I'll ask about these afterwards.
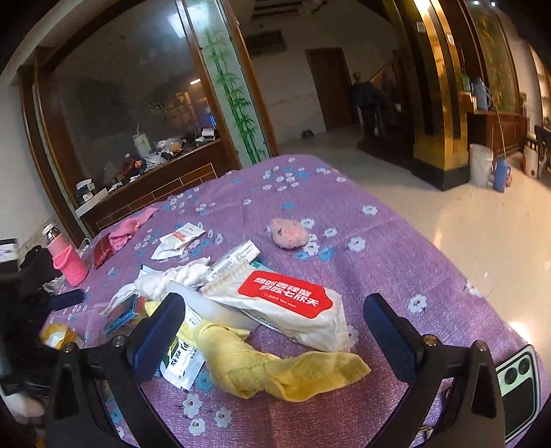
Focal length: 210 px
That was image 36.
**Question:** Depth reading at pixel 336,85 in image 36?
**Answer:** about 3.7 m

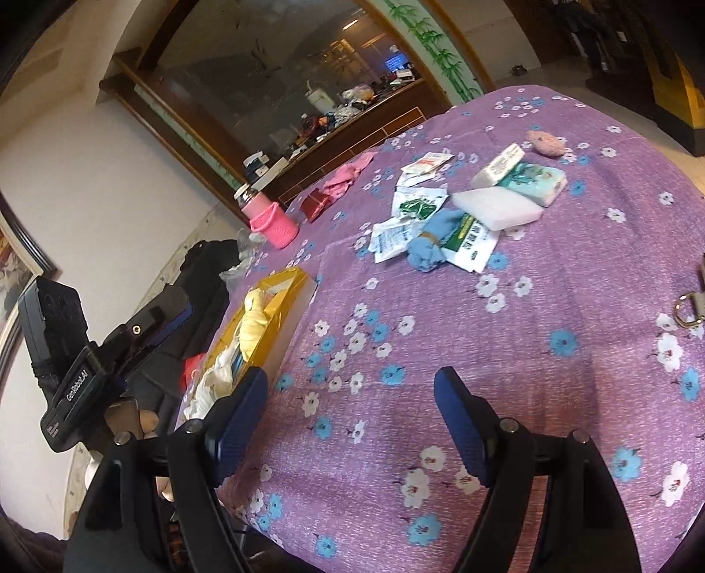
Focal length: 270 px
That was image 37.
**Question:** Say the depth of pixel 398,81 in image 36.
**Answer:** about 2.1 m

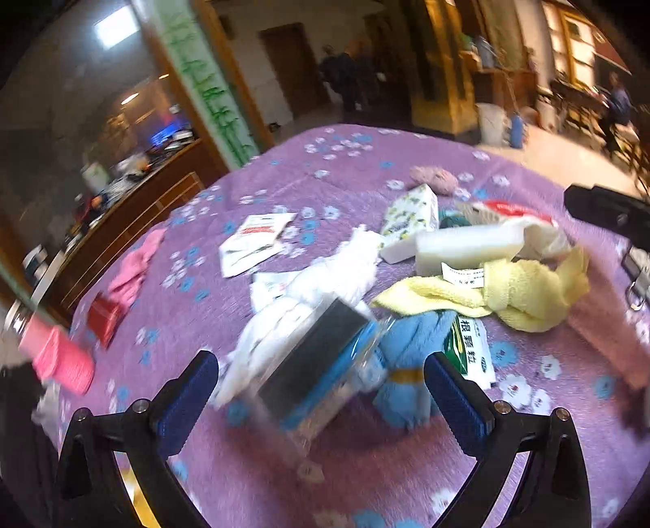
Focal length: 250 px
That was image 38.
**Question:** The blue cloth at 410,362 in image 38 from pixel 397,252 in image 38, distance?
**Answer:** about 0.1 m

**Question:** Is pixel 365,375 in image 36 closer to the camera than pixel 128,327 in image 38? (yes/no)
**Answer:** yes

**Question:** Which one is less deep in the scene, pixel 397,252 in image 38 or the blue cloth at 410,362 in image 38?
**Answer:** the blue cloth at 410,362 in image 38

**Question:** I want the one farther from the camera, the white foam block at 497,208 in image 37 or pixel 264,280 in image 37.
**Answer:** pixel 264,280 in image 37

